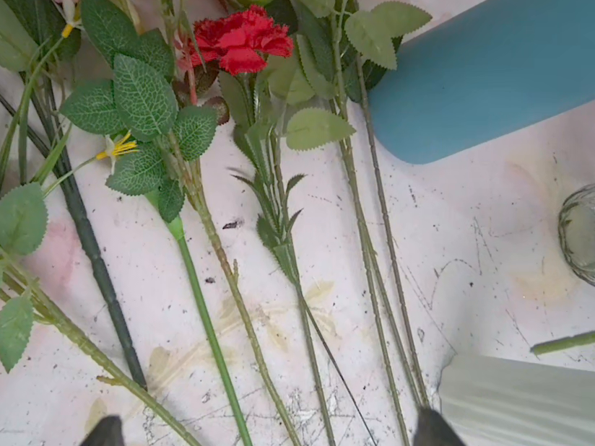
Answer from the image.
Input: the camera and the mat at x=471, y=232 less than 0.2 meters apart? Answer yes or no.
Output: No
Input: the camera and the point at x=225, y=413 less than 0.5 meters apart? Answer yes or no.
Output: Yes
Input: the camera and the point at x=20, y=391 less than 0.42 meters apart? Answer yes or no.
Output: Yes
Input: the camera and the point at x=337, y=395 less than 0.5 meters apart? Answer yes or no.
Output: Yes
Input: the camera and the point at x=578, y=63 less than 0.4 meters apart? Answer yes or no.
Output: Yes
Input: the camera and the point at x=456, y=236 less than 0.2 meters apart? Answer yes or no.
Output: No
